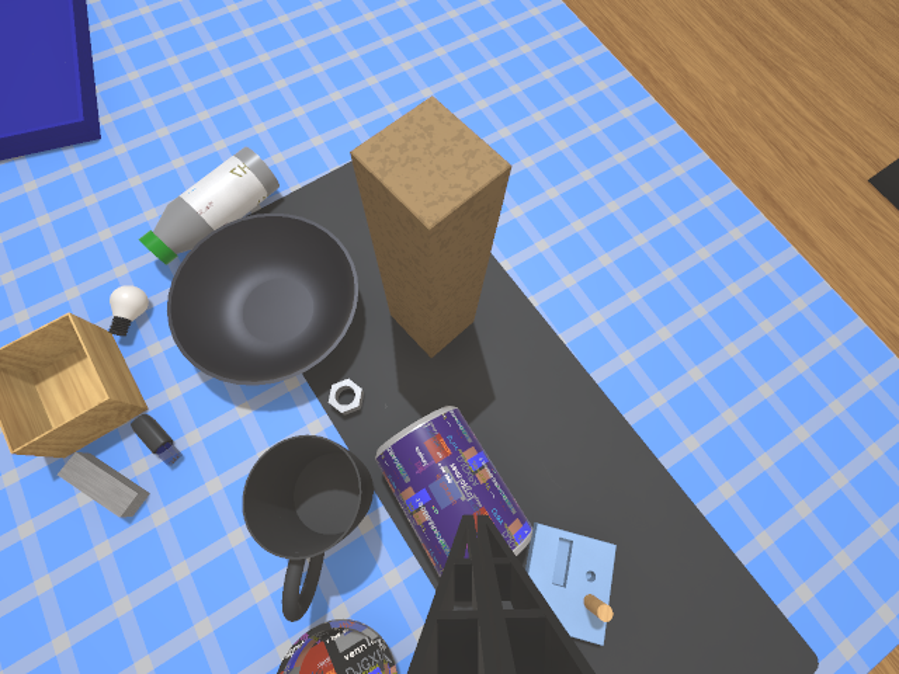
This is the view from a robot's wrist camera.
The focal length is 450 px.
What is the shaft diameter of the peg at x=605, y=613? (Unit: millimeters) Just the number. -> 11
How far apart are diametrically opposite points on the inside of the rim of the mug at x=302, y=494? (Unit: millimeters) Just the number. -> 70
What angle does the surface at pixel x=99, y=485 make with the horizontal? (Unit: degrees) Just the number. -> 0
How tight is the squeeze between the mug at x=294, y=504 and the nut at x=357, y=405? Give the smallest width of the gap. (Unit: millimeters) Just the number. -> 30
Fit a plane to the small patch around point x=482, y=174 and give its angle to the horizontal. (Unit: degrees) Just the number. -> 1
